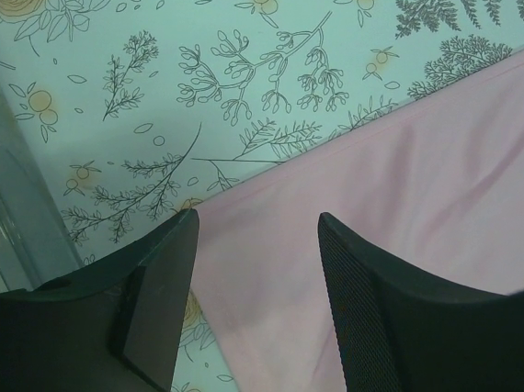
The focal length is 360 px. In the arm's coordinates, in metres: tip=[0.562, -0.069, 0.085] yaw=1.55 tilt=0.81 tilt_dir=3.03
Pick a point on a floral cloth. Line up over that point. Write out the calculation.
Floral cloth: pixel (165, 75)
Where the gripper would land: (245, 196)
Error right in the picture ≈ -0.046 m
Error up in the picture ≈ 0.070 m
Picture right, in the arm's axes = (cos(yaw), sin(yaw)) = (cos(1.55), sin(1.55)) = (0.021, 1.000)
Picture up, in the arm's axes = (-sin(yaw), cos(yaw)) = (-1.000, 0.021)
Move = error right × picture right + error up × picture up = -0.046 × (0.021, 1.000) + 0.070 × (-1.000, 0.021) = (-0.071, -0.045) m
Target = tip + move = (0.562, -0.069) + (-0.071, -0.045) = (0.491, -0.114) m
Length of the move = √((-0.071)² + (-0.045)²) = 0.084 m
Lined up before moving (within 0.02 m)? 0.084 ≥ 0.02, so no
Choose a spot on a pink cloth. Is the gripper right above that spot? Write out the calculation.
Pink cloth: pixel (448, 183)
Where the gripper would land: (245, 196)
Error right in the picture ≈ 0.127 m
Error up in the picture ≈ 0.009 m
Picture right, in the arm's axes = (cos(yaw), sin(yaw)) = (cos(1.55), sin(1.55)) = (0.021, 1.000)
Picture up, in the arm's axes = (-sin(yaw), cos(yaw)) = (-1.000, 0.021)
Move = error right × picture right + error up × picture up = 0.127 × (0.021, 1.000) + 0.009 × (-1.000, 0.021) = (-0.006, 0.127) m
Target = tip + move = (0.562, -0.069) + (-0.006, 0.127) = (0.556, 0.058) m
Length of the move = √((-0.006)² + 0.127²) = 0.127 m
Lined up (within 0.02 m)? 0.127 ≥ 0.02, so no
